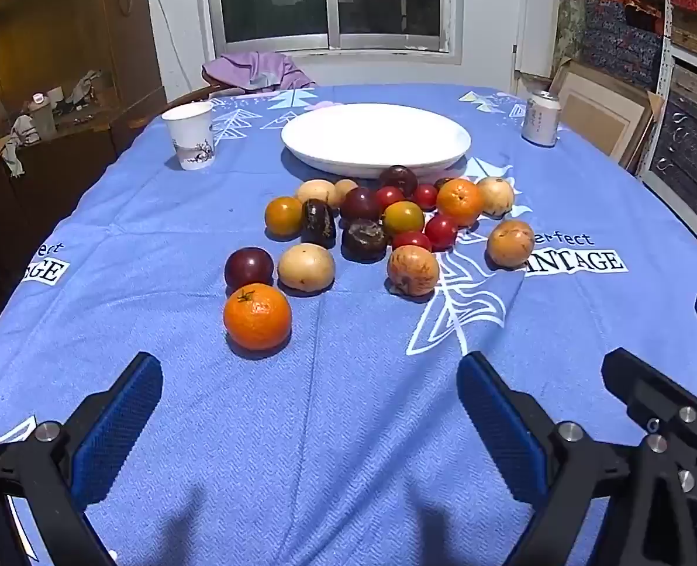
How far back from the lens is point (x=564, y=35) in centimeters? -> approximately 121.5 centimetres
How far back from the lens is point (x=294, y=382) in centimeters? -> approximately 22.1 centimetres
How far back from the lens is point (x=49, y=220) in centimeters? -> approximately 106.1 centimetres
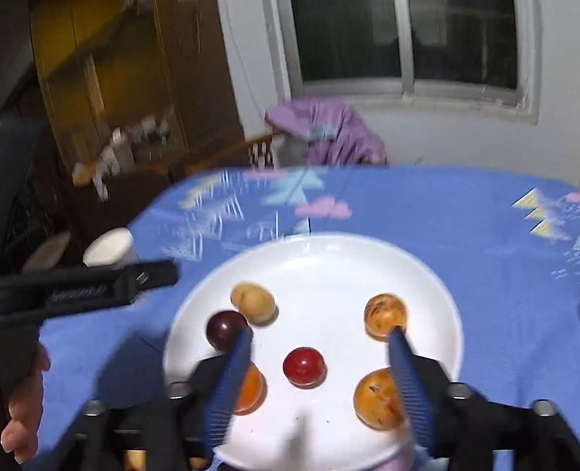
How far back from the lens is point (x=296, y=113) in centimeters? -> approximately 107.1 centimetres
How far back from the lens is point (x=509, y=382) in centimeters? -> approximately 18.0 centimetres
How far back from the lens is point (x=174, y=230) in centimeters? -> approximately 49.2 centimetres
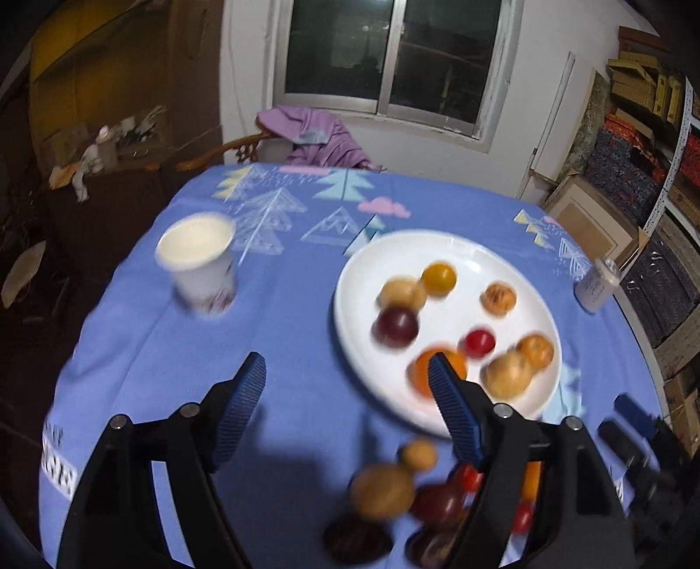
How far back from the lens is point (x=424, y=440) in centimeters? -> approximately 17.4 centimetres
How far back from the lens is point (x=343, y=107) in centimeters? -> approximately 114.4 centimetres
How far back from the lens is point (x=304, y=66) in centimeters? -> approximately 100.4 centimetres
